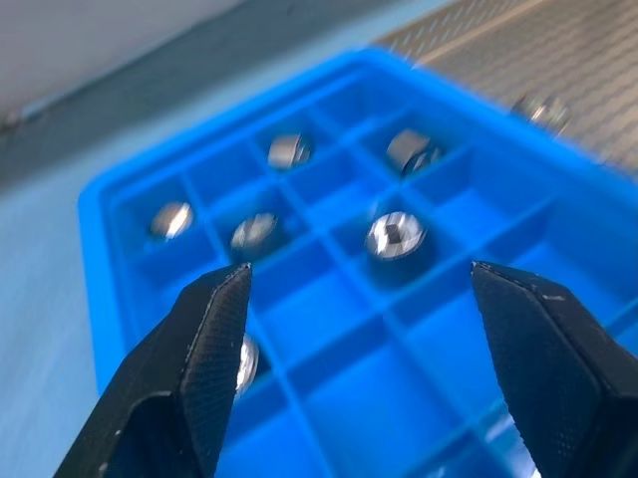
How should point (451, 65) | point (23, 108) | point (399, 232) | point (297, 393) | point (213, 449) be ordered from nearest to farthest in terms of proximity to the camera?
1. point (213, 449)
2. point (297, 393)
3. point (399, 232)
4. point (451, 65)
5. point (23, 108)

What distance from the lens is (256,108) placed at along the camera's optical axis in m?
0.27

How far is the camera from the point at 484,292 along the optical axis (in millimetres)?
97

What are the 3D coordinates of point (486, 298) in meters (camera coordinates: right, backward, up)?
(0.041, -0.096, -0.014)

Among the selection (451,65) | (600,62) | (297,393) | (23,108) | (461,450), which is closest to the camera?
(461,450)

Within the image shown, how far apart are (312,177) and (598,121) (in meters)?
0.19

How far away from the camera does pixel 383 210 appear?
0.699 feet

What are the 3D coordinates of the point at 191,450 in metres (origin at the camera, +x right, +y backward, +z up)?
(-0.021, -0.064, -0.035)

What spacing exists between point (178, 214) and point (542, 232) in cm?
21.3

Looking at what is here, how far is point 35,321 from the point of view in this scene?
26.3 centimetres

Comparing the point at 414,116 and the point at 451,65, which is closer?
the point at 414,116

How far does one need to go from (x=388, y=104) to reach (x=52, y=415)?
284 millimetres

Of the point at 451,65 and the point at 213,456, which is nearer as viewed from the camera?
the point at 213,456

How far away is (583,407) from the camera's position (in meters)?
0.06

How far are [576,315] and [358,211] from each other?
0.475 feet

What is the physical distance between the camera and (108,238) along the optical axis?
21.0 cm

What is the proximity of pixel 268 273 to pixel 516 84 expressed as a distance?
244 millimetres

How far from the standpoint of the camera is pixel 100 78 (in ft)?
1.71

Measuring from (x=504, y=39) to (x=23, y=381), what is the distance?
44.8cm

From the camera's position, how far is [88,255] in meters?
0.20

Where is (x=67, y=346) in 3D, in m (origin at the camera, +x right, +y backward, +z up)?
(-0.160, -0.242, -0.065)

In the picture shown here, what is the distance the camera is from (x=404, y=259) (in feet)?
0.64

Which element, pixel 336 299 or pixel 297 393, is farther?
pixel 336 299
